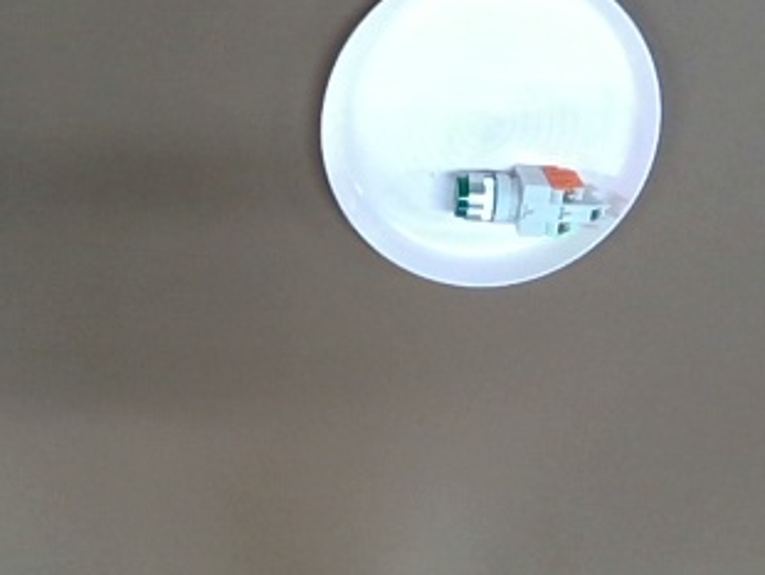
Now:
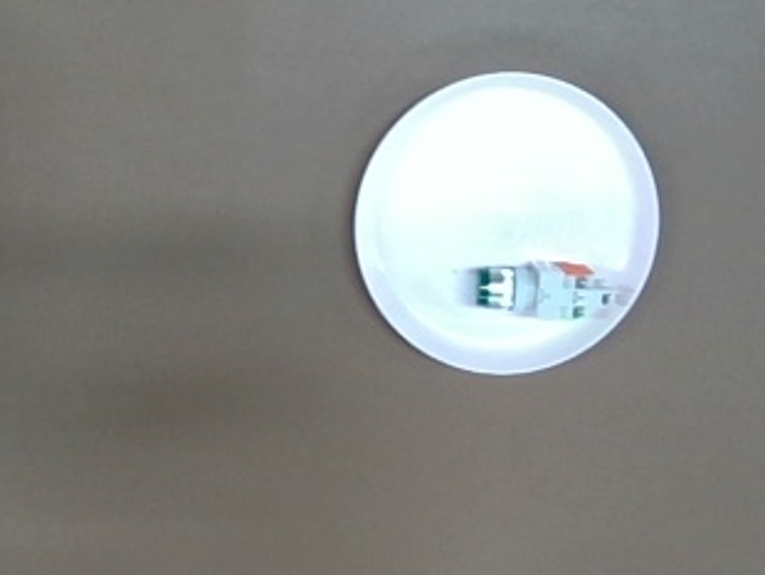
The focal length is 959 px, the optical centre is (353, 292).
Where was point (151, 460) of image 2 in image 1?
[108, 364]
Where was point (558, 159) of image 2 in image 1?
[553, 52]
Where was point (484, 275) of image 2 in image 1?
[464, 183]
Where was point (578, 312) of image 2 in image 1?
[564, 228]
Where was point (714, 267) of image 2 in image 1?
[717, 171]
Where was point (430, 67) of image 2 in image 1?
out of view
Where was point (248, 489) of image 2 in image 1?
[211, 393]
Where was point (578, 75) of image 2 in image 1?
out of view
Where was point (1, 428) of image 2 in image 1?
out of view
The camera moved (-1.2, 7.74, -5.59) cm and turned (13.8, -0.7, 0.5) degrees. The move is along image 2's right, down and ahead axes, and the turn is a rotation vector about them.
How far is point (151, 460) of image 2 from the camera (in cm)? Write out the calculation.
Same point in image 1: (108, 364)
Lens distortion: small
With the camera's turn undone = (108, 364) rotated by (-13.8, 0.7, -0.5) degrees = (110, 607)
Disparity in y = 607 - 460 = 147 px
Pixels from centre = 607 - 292 = 315 px
Depth = (focal length × move down - pixels from centre × move ahead) / disparity = (959 × 7.74 - 315 × (-5.59)) / 147 = (7422.66 - (-1760.85)) / 147 = 9183.51 / 147 = 62.5 cm
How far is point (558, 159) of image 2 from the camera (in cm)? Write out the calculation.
Same point in image 1: (553, 52)
Lens distortion: small
With the camera's turn undone = (553, 52) rotated by (-13.8, 0.7, -0.5) degrees = (558, 286)
Disparity in y = 286 - 159 = 127 px
Pixels from centre = 286 - 292 = -6 px
Depth = (focal length × move down - pixels from centre × move ahead) / disparity = (959 × 7.74 - (-6) × (-5.59)) / 127 = (7422.66 - 33.54) / 127 = 7389.12 / 127 = 58.2 cm
